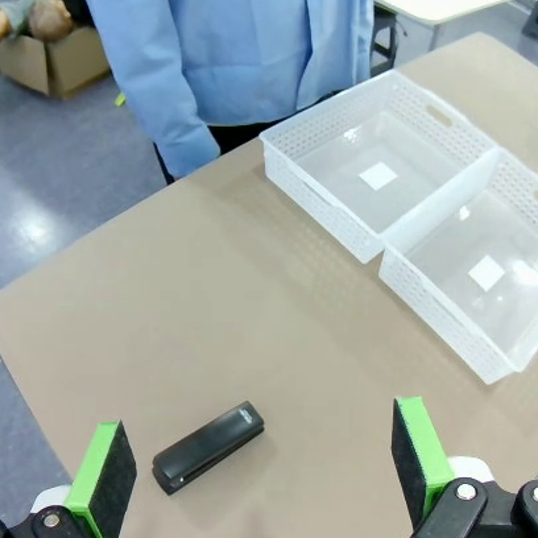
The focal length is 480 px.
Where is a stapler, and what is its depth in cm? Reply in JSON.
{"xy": [211, 447], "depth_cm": 43.4}
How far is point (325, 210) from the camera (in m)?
0.58
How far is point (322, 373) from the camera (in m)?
0.52
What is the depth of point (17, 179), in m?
1.92
